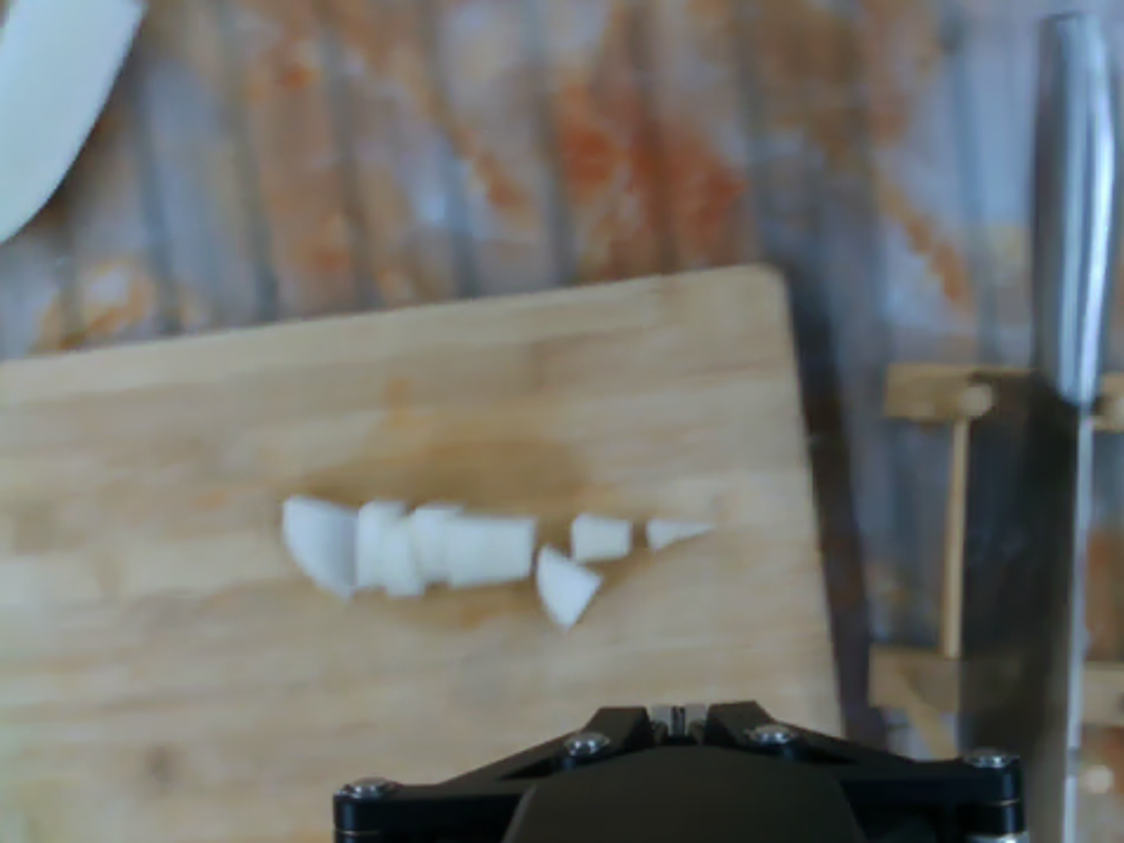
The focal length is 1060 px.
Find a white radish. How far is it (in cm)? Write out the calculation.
Position in the image: (598, 532)
Opposite edges: (572, 538), (631, 538)
Span in the image = 631 - 572 = 59 px
Real span: about 2.3 cm
Distance from the camera = focal length * real span / span in the image = 1060 * 2.3 / 59 = 41.3 cm
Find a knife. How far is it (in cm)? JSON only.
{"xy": [1035, 438], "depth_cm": 34.8}
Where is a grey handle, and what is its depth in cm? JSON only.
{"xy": [1075, 166], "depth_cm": 32.7}
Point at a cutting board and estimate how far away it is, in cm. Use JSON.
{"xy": [204, 693], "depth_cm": 42.1}
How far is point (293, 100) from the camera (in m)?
0.425
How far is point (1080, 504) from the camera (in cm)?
32.6
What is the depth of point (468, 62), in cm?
42.2
